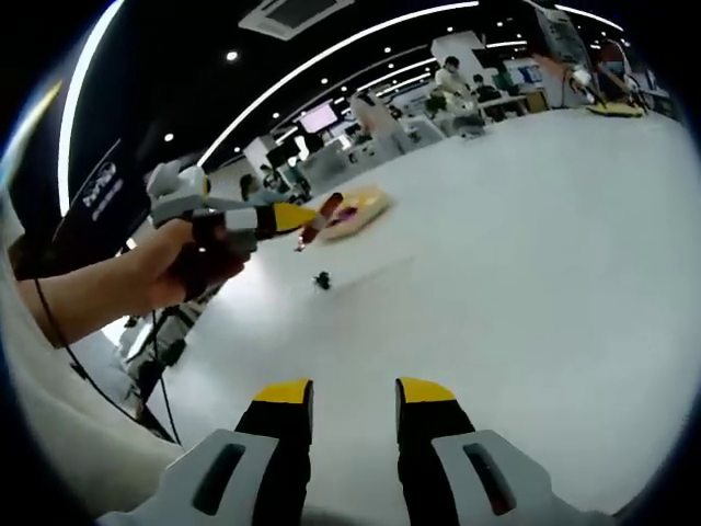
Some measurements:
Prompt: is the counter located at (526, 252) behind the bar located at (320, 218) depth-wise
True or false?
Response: false

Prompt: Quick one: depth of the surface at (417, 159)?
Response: about 75.7 cm

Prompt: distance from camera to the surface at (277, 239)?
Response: about 84.9 cm

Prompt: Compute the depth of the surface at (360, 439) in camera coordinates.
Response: about 13.7 cm

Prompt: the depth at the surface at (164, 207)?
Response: about 17.2 cm

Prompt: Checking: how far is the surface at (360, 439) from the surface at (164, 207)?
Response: about 27.6 cm

